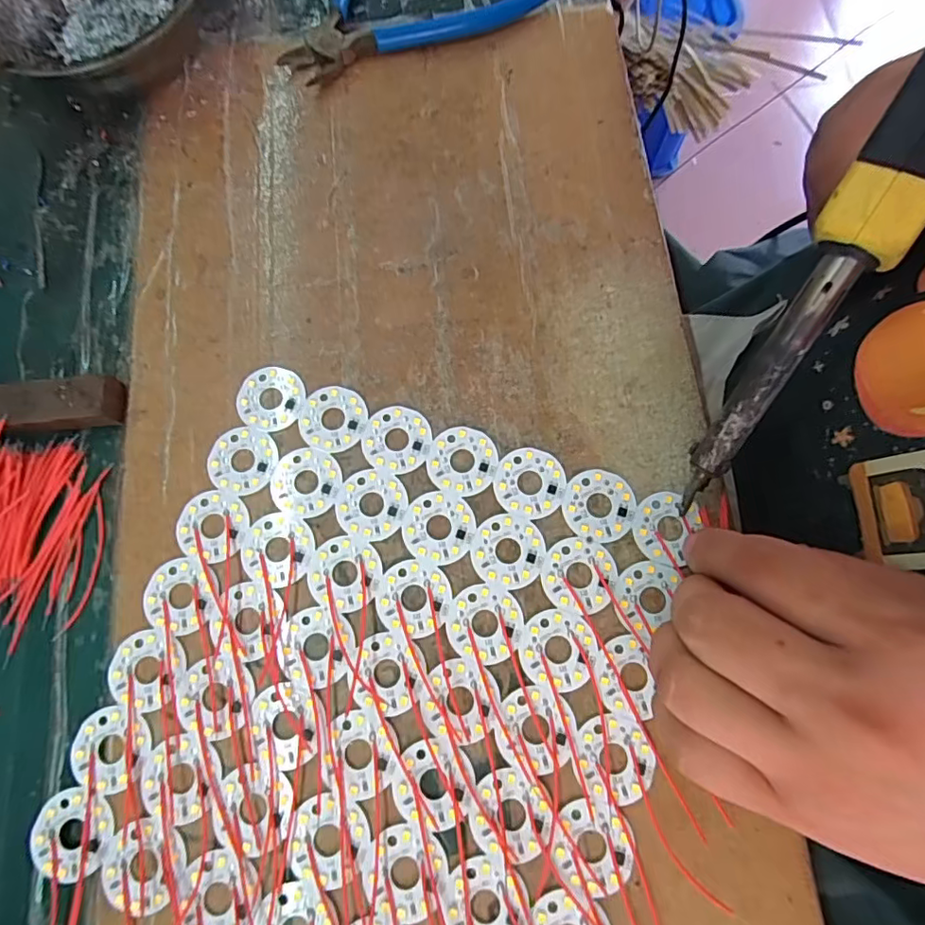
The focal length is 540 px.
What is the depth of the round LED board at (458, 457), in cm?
23.3
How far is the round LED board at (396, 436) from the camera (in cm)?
23.6
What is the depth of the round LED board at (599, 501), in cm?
22.6
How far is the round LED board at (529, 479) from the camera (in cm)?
23.0
